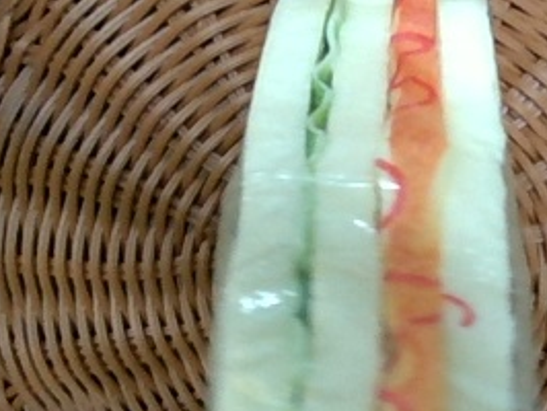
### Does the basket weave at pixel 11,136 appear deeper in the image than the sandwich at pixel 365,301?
Yes.

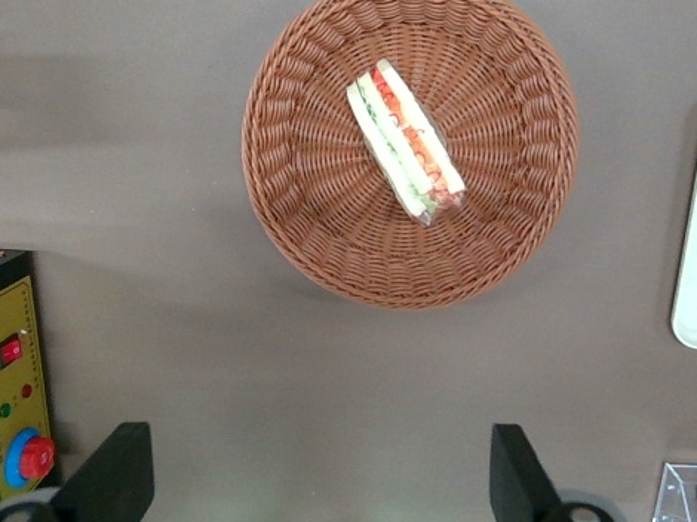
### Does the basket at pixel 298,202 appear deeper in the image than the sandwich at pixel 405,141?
Yes.

